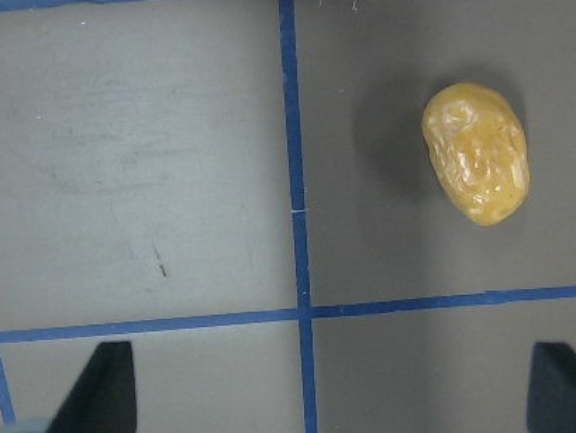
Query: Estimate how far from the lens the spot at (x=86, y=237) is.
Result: ~470 millimetres
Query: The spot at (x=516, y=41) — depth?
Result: ~437 millimetres
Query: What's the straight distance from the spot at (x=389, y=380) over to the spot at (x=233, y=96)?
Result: ~254 millimetres
